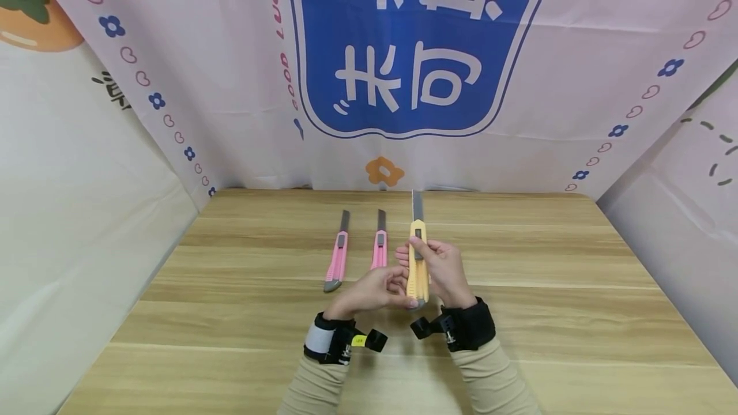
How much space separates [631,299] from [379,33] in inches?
26.89

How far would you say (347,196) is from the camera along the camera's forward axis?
73.7cm

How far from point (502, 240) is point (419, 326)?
0.33 meters

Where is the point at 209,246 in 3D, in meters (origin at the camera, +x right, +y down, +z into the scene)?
(-0.376, 0.096, 0.621)

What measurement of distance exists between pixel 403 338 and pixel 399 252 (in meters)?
0.17

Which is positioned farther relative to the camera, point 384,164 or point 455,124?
point 384,164

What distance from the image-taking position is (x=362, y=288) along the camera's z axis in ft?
1.30

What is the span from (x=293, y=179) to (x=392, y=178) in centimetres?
26.7

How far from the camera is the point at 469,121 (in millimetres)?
575

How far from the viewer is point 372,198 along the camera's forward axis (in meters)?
0.73

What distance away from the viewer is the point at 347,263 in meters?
0.57

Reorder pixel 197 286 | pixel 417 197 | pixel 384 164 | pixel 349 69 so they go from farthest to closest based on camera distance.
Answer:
pixel 384 164 → pixel 197 286 → pixel 349 69 → pixel 417 197

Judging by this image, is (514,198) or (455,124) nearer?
(455,124)

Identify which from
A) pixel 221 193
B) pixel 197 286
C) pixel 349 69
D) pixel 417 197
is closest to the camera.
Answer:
pixel 417 197

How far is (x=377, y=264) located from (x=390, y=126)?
0.32 meters

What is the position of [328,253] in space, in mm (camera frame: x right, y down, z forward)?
(-106, 109, 599)

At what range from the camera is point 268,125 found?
61.0cm

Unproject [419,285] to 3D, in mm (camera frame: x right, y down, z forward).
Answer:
(65, 134, 435)

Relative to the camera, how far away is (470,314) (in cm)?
36.6

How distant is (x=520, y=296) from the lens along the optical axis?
525mm

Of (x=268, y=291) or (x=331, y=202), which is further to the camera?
(x=331, y=202)

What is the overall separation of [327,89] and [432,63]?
20.1cm

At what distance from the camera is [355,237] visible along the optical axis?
62.9 centimetres
